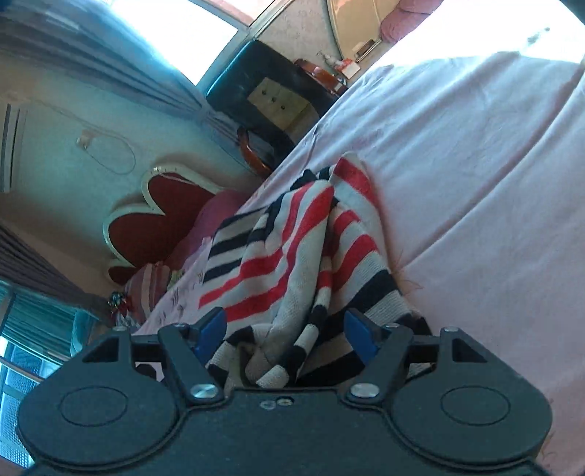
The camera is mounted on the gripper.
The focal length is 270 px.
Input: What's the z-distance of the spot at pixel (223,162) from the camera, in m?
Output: 1.654 m
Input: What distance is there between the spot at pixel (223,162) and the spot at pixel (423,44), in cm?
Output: 153.9 cm
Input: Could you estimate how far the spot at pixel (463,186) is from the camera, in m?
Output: 0.178 m
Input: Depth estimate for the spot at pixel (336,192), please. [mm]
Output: 265 mm
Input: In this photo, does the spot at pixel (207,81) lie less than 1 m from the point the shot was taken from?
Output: Nope
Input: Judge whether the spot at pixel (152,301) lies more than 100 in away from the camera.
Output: Nope
